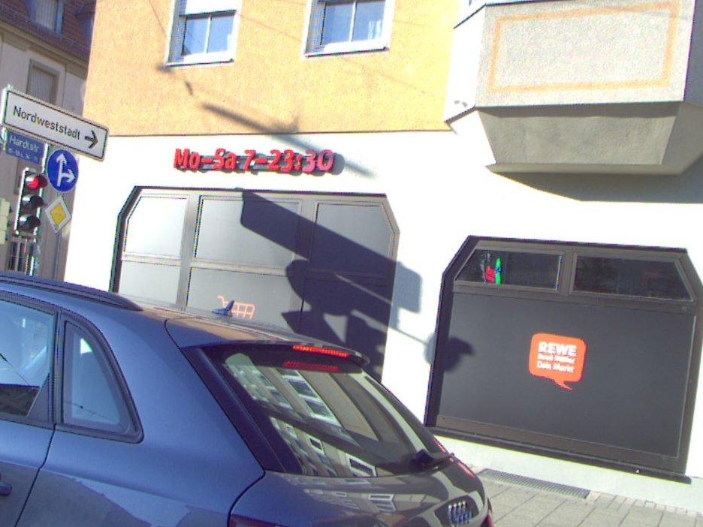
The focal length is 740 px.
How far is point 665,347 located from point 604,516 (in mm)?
2175

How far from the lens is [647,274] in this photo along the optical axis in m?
9.38

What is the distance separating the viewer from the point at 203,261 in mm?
11270

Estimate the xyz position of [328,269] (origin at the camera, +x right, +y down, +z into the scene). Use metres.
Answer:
(-0.34, 0.09, 10.41)

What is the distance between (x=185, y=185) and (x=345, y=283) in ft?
10.4

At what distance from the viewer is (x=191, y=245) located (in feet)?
37.3

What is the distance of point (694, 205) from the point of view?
341 inches

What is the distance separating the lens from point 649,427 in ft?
28.1

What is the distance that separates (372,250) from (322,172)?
1343mm

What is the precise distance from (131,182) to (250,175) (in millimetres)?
2317

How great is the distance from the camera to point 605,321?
29.2 ft

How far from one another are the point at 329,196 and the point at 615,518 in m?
5.46

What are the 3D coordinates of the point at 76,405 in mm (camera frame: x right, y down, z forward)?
(-1472, 728, 3808)

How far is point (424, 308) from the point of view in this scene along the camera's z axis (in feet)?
31.8

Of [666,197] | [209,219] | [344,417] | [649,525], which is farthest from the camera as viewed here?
[209,219]

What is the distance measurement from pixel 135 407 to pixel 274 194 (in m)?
7.82

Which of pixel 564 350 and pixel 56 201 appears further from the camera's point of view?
pixel 56 201

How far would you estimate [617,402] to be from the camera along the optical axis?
8.73m

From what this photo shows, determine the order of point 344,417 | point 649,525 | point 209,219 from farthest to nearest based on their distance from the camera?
point 209,219 > point 649,525 > point 344,417

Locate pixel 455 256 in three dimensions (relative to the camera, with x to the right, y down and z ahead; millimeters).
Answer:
(1301, -69, 9673)

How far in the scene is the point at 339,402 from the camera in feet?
8.52

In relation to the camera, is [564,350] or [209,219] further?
[209,219]

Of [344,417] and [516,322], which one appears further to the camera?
[516,322]
